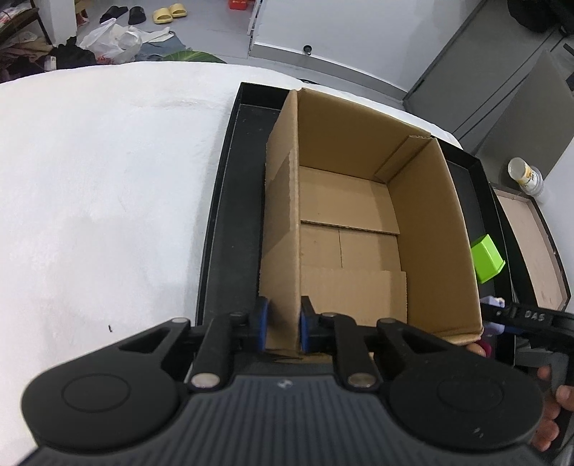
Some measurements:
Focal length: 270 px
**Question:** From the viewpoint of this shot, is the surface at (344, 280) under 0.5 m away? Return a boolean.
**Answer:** true

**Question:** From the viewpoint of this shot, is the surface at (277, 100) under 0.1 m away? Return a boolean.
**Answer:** false

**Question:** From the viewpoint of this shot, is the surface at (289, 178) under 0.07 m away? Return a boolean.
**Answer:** false

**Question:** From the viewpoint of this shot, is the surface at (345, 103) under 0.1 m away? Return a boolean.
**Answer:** false

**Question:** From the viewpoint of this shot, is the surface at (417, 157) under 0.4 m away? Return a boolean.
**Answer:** true

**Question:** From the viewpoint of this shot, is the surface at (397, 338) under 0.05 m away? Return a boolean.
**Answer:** false

